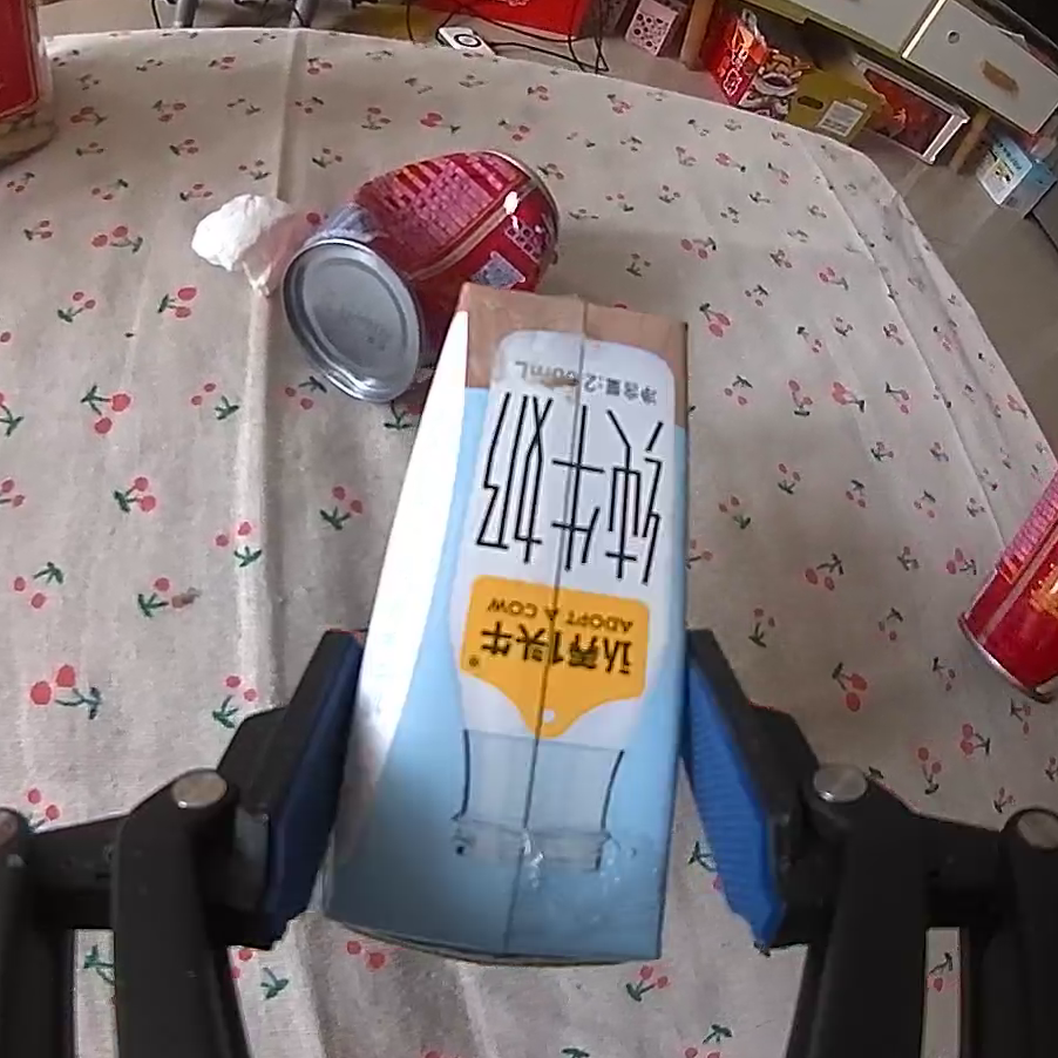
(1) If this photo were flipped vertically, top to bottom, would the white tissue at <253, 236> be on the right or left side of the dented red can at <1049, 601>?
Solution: left
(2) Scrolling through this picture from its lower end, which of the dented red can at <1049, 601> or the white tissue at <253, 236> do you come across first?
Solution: the dented red can
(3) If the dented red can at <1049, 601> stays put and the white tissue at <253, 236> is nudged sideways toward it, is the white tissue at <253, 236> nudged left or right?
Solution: right
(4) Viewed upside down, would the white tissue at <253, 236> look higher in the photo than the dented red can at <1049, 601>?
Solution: no
